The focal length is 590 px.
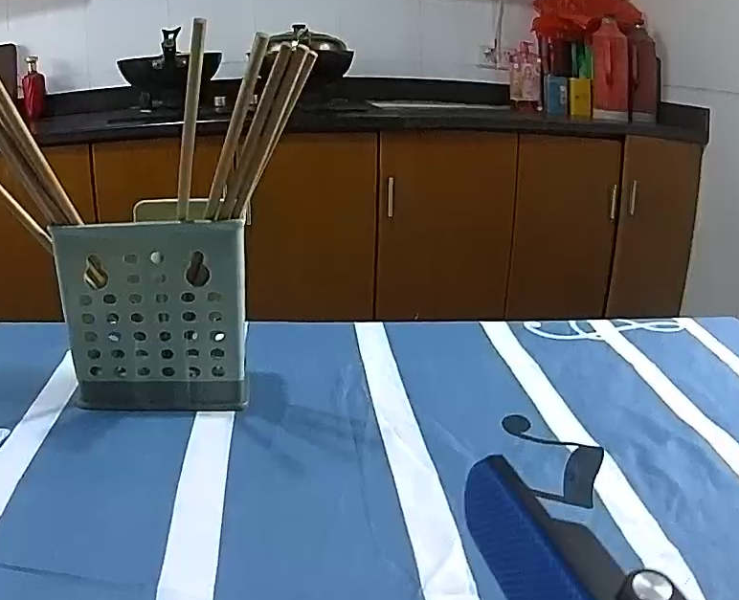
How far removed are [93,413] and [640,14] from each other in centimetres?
227.2

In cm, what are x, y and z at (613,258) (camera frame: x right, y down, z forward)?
(79.8, -12.9, 179.1)

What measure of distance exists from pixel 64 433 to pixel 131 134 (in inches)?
46.65

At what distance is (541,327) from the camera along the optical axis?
0.599 m

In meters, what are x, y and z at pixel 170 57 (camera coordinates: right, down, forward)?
(-0.497, -0.647, 1.398)

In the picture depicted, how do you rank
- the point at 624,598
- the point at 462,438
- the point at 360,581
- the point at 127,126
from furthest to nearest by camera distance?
the point at 127,126 → the point at 462,438 → the point at 360,581 → the point at 624,598

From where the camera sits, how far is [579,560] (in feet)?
0.277

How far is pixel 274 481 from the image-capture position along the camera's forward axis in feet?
1.120

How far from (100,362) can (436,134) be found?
1305 millimetres

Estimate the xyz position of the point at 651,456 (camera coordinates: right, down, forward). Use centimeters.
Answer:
(21.1, 10.9, 38.3)

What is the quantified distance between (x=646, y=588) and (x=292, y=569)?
0.234 meters

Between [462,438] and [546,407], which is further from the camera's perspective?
[546,407]

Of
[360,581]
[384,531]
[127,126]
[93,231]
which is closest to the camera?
[360,581]

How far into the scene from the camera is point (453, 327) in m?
0.581

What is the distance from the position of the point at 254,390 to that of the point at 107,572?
20.4 cm

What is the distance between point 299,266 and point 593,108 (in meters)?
1.202

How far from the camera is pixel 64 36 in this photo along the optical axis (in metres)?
1.690

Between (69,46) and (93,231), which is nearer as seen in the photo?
(93,231)

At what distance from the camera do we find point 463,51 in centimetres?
201.9

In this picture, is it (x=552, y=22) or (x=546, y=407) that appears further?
(x=552, y=22)

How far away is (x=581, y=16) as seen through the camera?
184.5 cm

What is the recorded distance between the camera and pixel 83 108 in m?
1.767

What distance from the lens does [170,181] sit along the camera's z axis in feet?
4.672
